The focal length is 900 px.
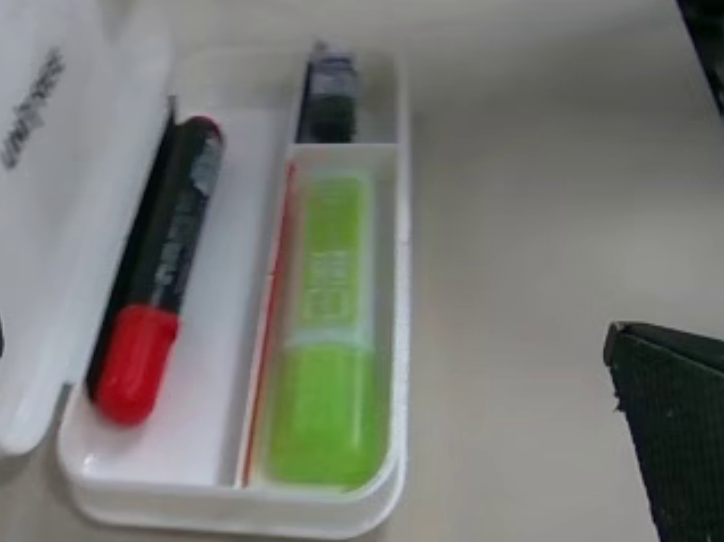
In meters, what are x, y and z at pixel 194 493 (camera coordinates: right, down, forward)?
(-0.038, 0.050, 0.198)

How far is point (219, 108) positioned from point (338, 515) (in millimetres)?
169

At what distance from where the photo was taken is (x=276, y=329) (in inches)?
9.34

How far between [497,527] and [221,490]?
6.2cm

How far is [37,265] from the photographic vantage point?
8.52 inches

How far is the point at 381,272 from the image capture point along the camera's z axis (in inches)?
9.79

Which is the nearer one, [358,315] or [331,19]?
[358,315]

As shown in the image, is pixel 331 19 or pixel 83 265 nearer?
pixel 83 265

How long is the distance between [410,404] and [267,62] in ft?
0.516

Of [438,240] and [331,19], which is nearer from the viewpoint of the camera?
[438,240]

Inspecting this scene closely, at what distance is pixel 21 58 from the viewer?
22.2 centimetres

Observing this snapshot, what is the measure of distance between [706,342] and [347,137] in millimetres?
212

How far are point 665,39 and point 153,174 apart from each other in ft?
0.658

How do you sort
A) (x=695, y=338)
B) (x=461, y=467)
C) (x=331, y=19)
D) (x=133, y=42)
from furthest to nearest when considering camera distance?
(x=331, y=19) > (x=133, y=42) > (x=461, y=467) > (x=695, y=338)

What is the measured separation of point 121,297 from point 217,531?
69 millimetres

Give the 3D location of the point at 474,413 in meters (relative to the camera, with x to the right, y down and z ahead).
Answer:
(0.027, 0.036, 0.229)

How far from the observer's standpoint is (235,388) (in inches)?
9.26

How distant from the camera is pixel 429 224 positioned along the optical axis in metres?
0.279

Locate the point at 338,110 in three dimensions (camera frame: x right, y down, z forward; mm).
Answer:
(-9, -53, 302)

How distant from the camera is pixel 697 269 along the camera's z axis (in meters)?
0.263

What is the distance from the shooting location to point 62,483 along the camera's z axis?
21.8 cm

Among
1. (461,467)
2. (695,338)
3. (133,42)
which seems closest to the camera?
(695,338)

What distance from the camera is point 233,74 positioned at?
32.5 cm
